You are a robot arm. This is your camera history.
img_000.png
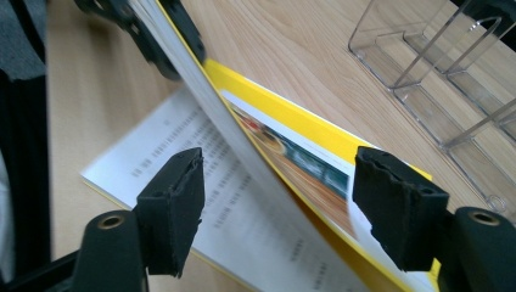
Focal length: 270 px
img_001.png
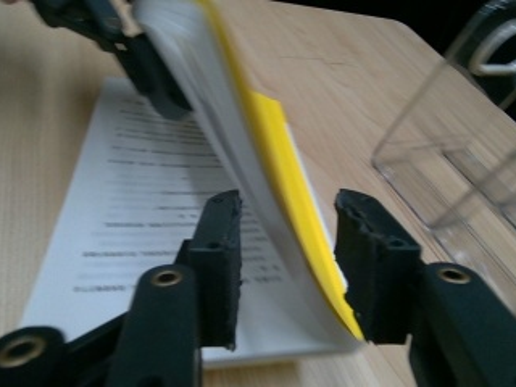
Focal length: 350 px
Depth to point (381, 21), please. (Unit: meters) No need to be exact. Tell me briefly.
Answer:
Point (381, 21) appears at a camera distance of 0.57 m.
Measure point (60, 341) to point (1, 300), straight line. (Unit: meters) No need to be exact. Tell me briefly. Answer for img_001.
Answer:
From point (60, 341) to point (1, 300) it is 0.14 m.
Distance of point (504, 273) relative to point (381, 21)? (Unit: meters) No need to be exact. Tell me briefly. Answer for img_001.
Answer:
From point (381, 21) to point (504, 273) it is 0.46 m.
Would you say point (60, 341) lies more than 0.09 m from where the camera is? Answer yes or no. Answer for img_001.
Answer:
No.
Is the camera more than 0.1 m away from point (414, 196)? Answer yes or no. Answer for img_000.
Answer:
No.
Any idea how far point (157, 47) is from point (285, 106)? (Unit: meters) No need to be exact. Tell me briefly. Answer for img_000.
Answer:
Measured point to point, point (157, 47) and point (285, 106) are 0.13 m apart.
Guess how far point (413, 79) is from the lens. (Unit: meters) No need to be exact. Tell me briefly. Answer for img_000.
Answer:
The depth of point (413, 79) is 0.30 m.
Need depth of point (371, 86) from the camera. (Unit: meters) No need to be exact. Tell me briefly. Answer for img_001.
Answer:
Point (371, 86) has a depth from the camera of 0.41 m.
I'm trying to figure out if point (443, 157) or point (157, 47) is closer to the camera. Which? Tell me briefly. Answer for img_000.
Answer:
Weighing point (443, 157) against point (157, 47) for camera distance, the nearer is point (157, 47).
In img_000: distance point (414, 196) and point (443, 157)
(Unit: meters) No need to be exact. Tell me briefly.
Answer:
The distance of point (414, 196) from point (443, 157) is about 0.23 m.
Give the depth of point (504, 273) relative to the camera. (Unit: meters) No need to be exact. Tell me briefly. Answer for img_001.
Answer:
Point (504, 273) sits 0.27 m from the camera.
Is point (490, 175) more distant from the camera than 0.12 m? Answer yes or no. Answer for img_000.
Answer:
Yes.
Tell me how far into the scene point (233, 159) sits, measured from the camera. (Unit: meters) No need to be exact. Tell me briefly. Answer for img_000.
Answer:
Relative to the camera, point (233, 159) sits at a depth of 0.21 m.
